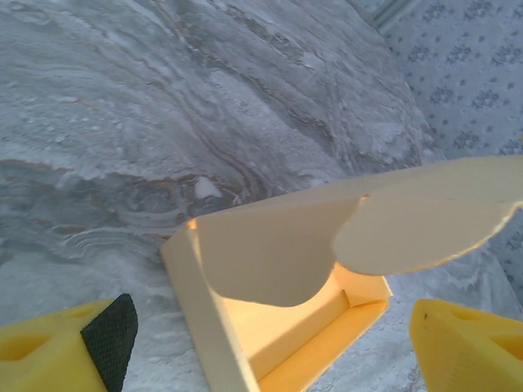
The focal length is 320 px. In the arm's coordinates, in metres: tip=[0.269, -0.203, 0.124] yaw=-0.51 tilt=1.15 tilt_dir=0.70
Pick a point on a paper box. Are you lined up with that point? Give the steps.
Paper box: at (274, 294)
Spot straight below the gripper: (139, 354)
Error right in the image ~ 0.019 m
Error up in the image ~ 0.014 m
Image right, in the arm's axes = (cos(yaw), sin(yaw)) = (cos(-0.51), sin(-0.51)) = (0.873, -0.488)
Image up, in the arm's axes = (-sin(yaw), cos(yaw)) = (0.488, 0.873)
Move = error right * image right + error up * image up = 0.019 * (0.873, -0.488) + 0.014 * (0.488, 0.873) = (0.023, 0.003) m
Goal = tip + move = (0.269, -0.203) + (0.023, 0.003) = (0.292, -0.200) m
Distance to move = sqrt(0.023**2 + 0.003**2) = 0.023 m
Lined up (within 0.02 m)? 0.023 >= 0.02, so no
